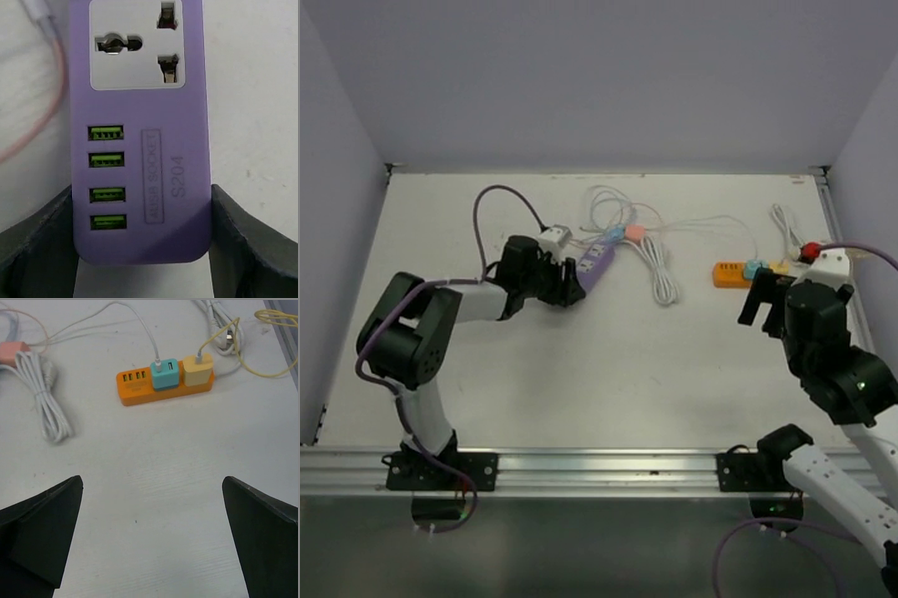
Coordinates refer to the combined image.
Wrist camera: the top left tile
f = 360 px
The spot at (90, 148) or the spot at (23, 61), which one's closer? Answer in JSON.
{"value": "spot at (90, 148)"}
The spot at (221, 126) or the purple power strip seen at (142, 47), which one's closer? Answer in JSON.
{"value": "purple power strip seen at (142, 47)"}
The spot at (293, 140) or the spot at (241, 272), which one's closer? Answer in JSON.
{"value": "spot at (241, 272)"}
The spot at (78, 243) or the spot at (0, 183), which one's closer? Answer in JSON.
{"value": "spot at (78, 243)"}
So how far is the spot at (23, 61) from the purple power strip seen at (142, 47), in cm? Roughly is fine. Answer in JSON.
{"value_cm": 6}
